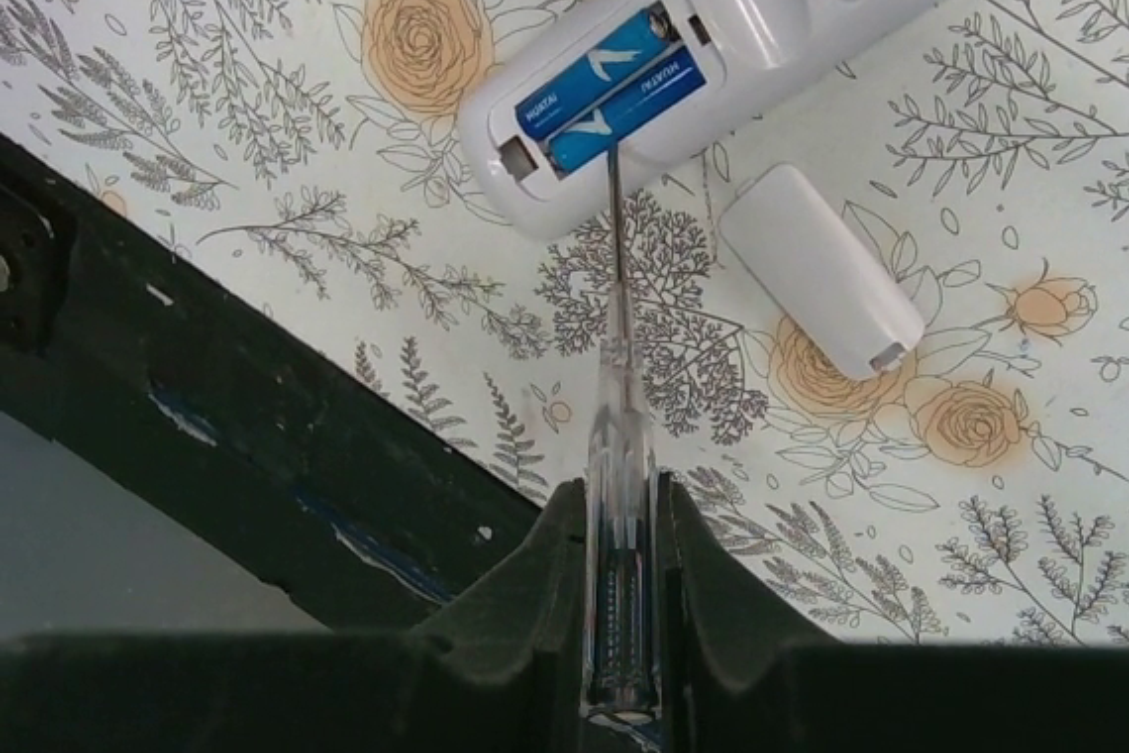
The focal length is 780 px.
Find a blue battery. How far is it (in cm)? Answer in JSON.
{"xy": [644, 34], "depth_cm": 18.0}
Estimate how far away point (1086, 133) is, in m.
0.182
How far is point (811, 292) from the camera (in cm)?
21.1
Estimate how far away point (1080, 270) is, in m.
0.195
